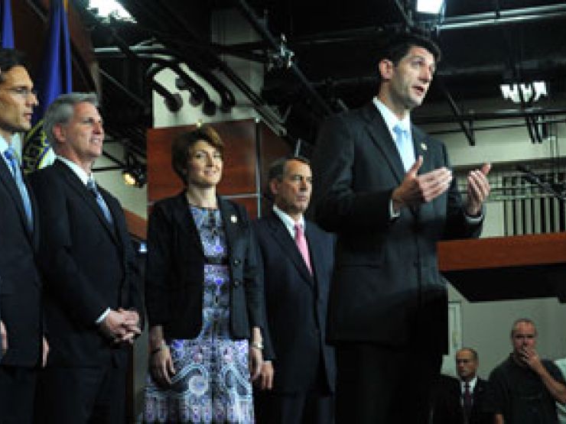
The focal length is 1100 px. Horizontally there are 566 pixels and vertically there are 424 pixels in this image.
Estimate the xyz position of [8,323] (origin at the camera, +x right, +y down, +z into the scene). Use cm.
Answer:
(-74, 30, 296)

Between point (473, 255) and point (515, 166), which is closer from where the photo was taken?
point (473, 255)

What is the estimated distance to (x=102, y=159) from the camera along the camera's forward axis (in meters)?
14.6

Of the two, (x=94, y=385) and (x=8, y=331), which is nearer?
(x=8, y=331)

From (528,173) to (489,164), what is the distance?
9.73 metres

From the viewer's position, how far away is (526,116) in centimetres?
1164

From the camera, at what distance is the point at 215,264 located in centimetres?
405

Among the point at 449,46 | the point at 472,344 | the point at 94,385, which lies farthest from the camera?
the point at 472,344

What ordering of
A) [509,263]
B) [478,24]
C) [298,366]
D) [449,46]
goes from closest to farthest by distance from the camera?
[509,263] → [298,366] → [478,24] → [449,46]

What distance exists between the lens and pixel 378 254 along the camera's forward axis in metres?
2.85

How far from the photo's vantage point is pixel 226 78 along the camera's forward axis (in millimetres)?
10739

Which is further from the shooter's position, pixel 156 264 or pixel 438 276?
pixel 156 264

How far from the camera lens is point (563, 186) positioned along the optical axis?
12.5 metres

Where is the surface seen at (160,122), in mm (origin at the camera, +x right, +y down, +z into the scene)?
(-1170, -853, 10450)

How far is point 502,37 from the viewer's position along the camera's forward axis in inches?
423

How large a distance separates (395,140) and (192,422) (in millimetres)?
1374

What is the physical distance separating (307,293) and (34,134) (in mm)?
1414

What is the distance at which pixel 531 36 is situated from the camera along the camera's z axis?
11090mm

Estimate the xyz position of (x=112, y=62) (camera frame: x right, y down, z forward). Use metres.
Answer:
(-1.80, -1.58, 11.58)

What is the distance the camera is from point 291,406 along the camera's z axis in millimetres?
4721

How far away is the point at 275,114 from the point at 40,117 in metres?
6.87

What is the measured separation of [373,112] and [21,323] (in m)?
1.13

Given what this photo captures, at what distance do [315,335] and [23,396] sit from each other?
205 cm
